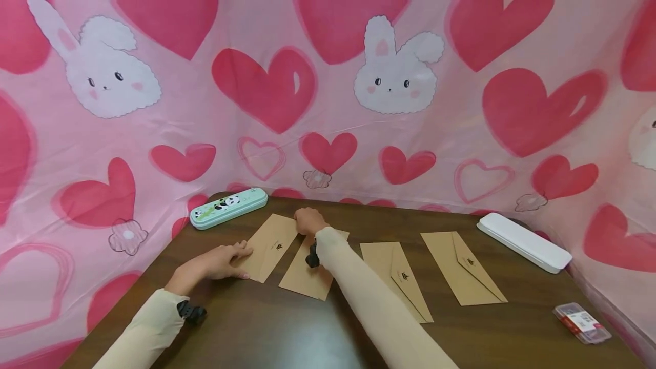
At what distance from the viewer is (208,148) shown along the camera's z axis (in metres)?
0.64

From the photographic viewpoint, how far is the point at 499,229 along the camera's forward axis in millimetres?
660

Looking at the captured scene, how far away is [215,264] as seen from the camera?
0.46m

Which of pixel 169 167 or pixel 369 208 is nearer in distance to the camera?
pixel 169 167

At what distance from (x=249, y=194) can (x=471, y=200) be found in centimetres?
66.8

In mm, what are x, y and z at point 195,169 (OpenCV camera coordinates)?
(-372, -42, 662)

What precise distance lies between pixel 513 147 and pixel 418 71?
1.078 feet

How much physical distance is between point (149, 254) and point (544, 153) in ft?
3.24

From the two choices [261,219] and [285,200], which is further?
[285,200]

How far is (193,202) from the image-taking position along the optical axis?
74.3 cm

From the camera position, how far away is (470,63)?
48.5 cm

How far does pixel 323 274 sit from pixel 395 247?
0.21 meters

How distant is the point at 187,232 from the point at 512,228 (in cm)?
89.7

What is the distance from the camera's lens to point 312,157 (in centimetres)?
67.7

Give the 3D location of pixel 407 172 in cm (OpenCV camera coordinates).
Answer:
(22.1, -3.3, 66.9)

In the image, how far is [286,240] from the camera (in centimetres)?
63.7

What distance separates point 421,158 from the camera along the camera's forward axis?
637mm

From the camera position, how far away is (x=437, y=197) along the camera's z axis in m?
0.71

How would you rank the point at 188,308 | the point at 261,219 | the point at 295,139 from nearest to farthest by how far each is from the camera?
the point at 188,308
the point at 295,139
the point at 261,219

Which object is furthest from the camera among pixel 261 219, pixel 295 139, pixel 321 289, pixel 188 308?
pixel 261 219

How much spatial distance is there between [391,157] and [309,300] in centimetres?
43.4

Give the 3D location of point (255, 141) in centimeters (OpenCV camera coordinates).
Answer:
(-20.5, -13.2, 66.6)

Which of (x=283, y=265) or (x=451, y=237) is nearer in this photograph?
(x=283, y=265)
